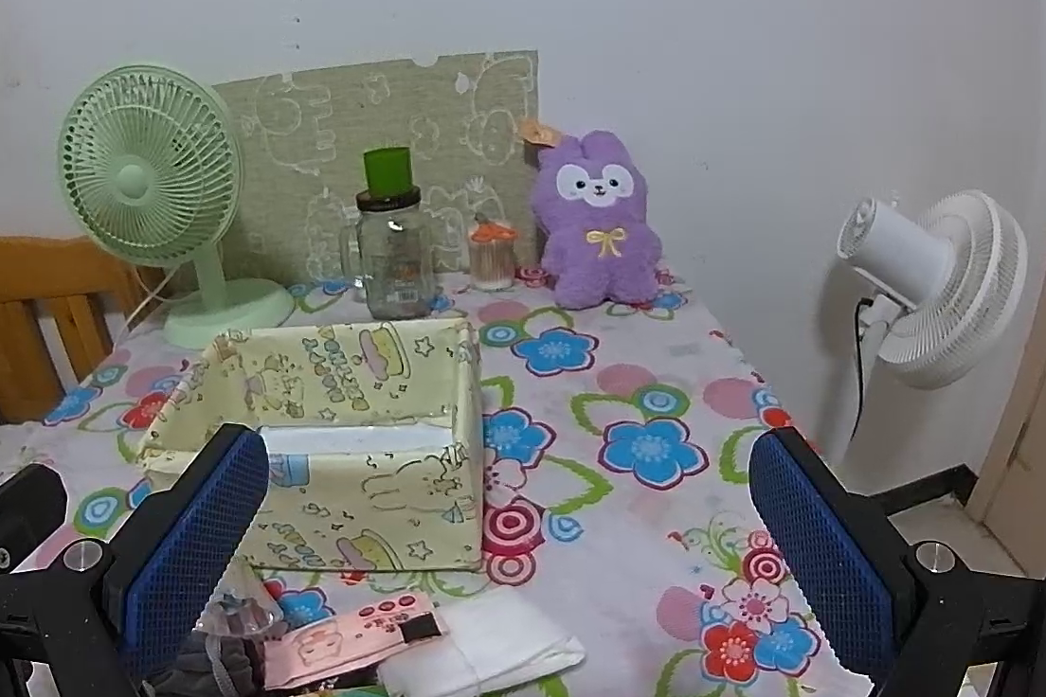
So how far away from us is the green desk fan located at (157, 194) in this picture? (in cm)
49.6 centimeters
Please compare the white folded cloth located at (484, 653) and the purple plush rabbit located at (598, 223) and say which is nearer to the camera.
The white folded cloth
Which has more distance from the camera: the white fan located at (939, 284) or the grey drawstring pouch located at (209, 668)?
The white fan
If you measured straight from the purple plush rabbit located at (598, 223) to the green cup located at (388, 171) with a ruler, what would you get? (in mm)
235 millimeters
